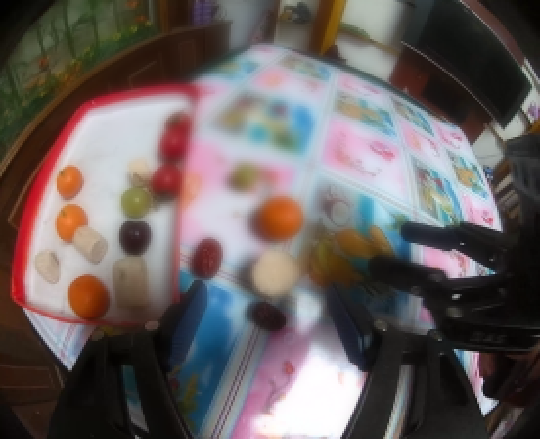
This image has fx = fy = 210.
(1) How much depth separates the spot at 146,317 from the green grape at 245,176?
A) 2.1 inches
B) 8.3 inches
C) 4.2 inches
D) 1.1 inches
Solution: A) 2.1 inches
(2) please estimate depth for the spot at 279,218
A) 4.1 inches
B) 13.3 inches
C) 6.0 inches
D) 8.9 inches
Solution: C) 6.0 inches
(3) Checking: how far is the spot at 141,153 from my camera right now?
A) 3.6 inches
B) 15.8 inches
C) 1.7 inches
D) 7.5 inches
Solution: D) 7.5 inches
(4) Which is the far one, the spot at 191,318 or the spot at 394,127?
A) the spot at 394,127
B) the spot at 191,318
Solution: A) the spot at 394,127
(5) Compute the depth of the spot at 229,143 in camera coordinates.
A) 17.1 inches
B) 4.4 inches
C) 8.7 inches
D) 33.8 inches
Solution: C) 8.7 inches
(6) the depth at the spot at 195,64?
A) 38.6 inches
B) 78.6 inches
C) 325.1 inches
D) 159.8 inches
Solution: A) 38.6 inches
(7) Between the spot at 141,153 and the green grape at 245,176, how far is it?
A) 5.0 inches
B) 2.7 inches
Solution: A) 5.0 inches
